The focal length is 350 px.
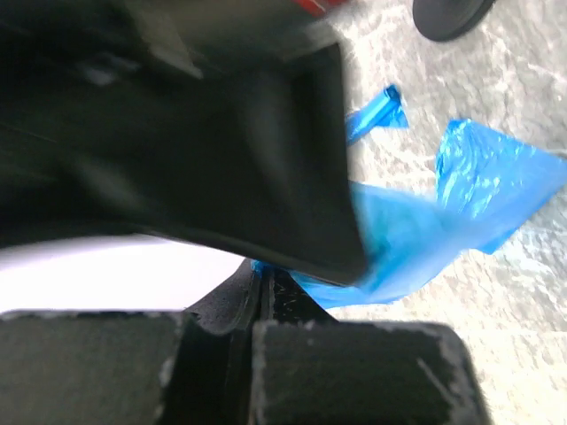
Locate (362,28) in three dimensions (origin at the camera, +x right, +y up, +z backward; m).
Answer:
(0.127, 0.293, -0.542)

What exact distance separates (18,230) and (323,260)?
2.99 inches

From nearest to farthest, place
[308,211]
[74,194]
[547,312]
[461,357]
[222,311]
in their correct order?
1. [461,357]
2. [74,194]
3. [222,311]
4. [308,211]
5. [547,312]

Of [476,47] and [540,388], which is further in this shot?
[476,47]

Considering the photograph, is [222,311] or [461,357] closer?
[461,357]

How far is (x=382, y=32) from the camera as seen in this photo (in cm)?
50.5

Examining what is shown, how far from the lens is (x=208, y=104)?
0.236 ft

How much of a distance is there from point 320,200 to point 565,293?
33.8cm

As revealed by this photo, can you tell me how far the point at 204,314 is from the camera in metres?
0.08

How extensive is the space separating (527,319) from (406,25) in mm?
391

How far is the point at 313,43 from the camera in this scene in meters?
0.08

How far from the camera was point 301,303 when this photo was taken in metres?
0.09

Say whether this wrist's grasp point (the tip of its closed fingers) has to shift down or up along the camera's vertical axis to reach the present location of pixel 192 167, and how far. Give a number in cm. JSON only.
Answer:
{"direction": "up", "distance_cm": 2.8}

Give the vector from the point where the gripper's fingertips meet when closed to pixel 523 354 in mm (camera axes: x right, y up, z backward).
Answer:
(251, -125, -199)

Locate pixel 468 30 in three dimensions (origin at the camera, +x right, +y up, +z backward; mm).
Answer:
(211, 209, -389)

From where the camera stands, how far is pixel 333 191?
106mm

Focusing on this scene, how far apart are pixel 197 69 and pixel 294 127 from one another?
0.04 meters

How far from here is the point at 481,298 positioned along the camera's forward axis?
385mm

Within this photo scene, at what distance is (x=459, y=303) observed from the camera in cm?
40.9

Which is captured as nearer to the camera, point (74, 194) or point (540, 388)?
point (74, 194)

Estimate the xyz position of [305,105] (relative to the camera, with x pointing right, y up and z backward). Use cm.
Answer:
(0.6, 3.0, -9.5)

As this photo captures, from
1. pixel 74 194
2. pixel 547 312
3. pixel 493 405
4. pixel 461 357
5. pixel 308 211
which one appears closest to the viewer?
pixel 461 357

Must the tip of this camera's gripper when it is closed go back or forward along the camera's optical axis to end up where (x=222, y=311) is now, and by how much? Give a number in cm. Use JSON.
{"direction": "back", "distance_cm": 6.8}

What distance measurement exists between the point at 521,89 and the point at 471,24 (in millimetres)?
99

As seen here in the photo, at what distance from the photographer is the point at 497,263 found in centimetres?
36.9

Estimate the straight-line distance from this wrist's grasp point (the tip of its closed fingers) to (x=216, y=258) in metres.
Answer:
0.50

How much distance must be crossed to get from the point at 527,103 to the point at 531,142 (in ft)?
0.13
